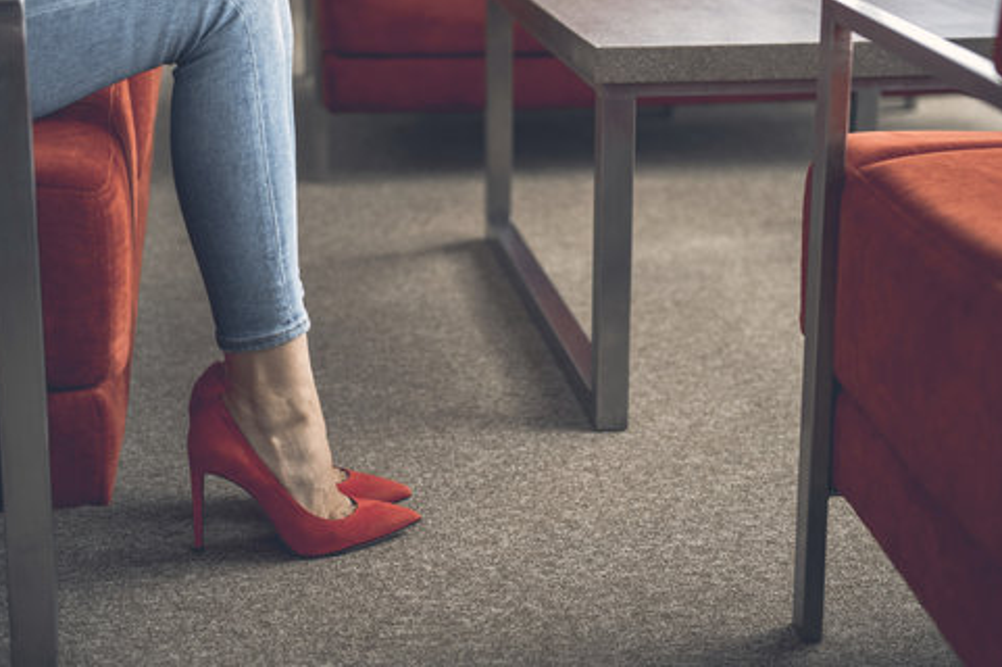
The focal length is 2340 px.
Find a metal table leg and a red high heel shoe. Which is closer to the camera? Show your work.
Metal table leg: pixel (611, 238), depth ≈ 244.1 cm
Red high heel shoe: pixel (267, 488), depth ≈ 214.7 cm
Compare the depths: 214.7 < 244.1
Answer: red high heel shoe
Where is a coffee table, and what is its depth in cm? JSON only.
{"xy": [678, 61], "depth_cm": 237.7}
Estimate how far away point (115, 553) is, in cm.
217.5
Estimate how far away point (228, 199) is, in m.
2.054
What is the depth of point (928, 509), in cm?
174.9
